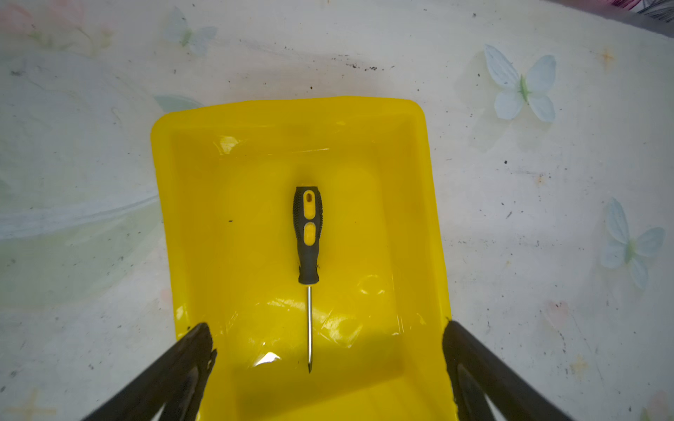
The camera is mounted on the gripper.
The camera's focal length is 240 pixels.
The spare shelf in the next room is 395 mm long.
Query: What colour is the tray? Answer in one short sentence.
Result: The tray is yellow.
Query: State the lateral offset of the screwdriver located at [308, 237] with respect to the gripper tips. Report lengths in m. Just the number. Count right as positive.
Result: -0.017
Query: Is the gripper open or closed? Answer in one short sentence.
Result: The gripper is open.
Query: Vertical offset of the bin located at [430, 218] w.r.t. gripper axis, tool frame. Report lengths in m. Just the number. Use signs: + is up.
Result: 0.002
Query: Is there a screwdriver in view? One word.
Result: Yes
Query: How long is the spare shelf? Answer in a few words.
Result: 395 mm
